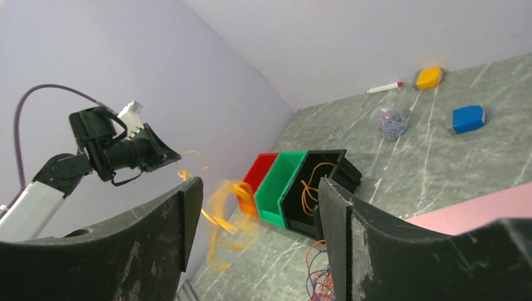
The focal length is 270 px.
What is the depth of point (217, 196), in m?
0.907
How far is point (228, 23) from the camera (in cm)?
86.9
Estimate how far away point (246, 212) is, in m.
0.790
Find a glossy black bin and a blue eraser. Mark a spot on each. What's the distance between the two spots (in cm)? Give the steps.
Glossy black bin: at (302, 222), depth: about 55.5 cm
Blue eraser: at (468, 115), depth: about 44.8 cm
Difference across the image: about 33.6 cm
Depth difference = 55.5 - 44.8 = 10.7 cm
Straight-line distance = sqrt(difference across the image^2 + depth difference^2) = sqrt(33.6^2 + 10.7^2) = 35.3 cm
